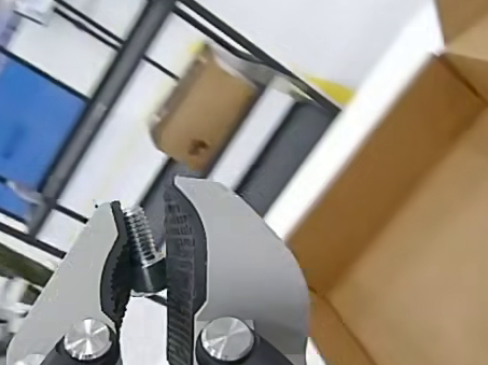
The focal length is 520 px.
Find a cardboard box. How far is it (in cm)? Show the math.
Position in the image: (209, 103)
Edges: (172, 157), (231, 70)
Apparent span = √((231 − 172)² + (157 − 70)²) = 105 px
True span ≈ 26.2 cm
Depth = focal length × true span ÷ apparent span = 520 × 26.2 ÷ 105 = 129.8 cm
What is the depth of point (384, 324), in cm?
38.0
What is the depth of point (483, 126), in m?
0.391
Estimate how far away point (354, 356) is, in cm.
38.7
